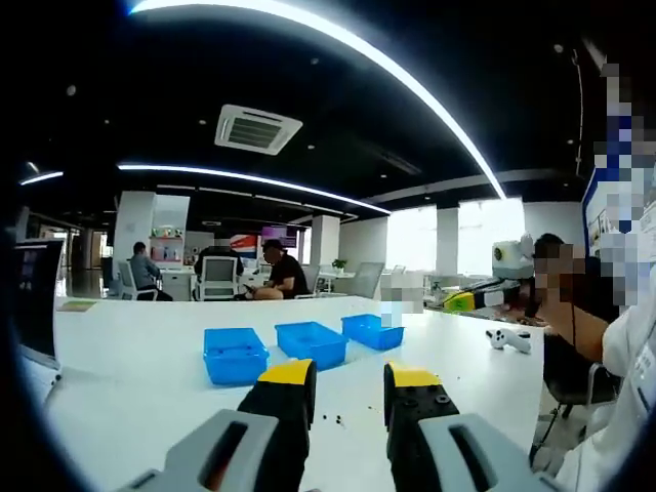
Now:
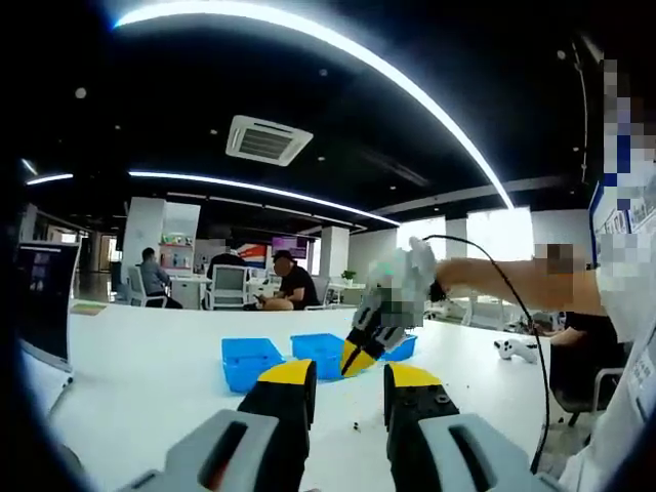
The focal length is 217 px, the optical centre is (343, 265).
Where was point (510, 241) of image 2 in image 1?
[502, 231]
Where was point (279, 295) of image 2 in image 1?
[268, 285]
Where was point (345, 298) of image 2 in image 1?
[336, 287]
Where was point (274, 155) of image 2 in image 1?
[263, 144]
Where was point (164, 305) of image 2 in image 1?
[155, 299]
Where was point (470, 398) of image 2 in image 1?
[462, 390]
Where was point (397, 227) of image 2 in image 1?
[388, 215]
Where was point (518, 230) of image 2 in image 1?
[509, 220]
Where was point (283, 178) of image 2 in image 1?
[273, 167]
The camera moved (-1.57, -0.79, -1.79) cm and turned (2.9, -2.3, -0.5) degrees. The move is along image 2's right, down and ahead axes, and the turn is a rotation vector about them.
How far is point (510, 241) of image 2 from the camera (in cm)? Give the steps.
Match in image 1: (502, 231)
Lens distortion: too large to triangulate
Depth by eye ~ 361.1 cm
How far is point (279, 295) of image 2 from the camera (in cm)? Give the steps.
Match in image 1: (268, 285)
Lens distortion: small
Corrected for the turn = (268, 285) rotated by (-2.9, 2.3, 0.5) degrees = (277, 295)
Disparity in x = 277 - 279 = -2 px, too small to triangulate
Depth by eye ~ 242.7 cm
